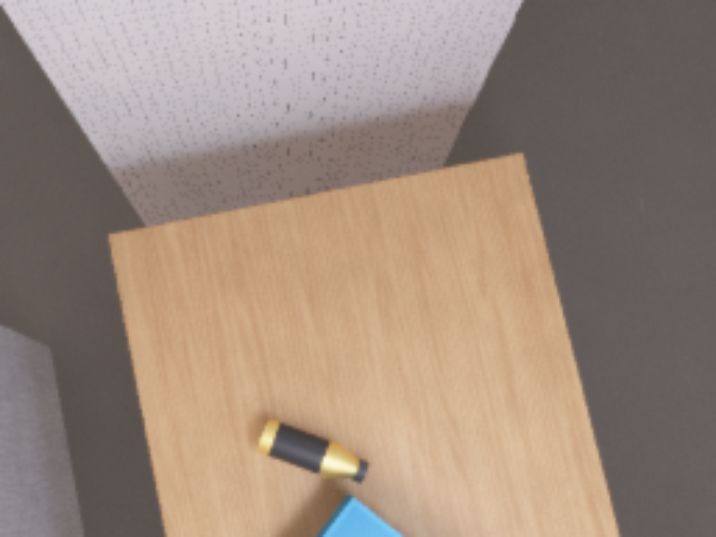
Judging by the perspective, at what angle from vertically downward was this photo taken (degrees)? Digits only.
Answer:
13
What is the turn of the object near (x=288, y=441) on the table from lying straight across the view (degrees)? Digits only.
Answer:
20
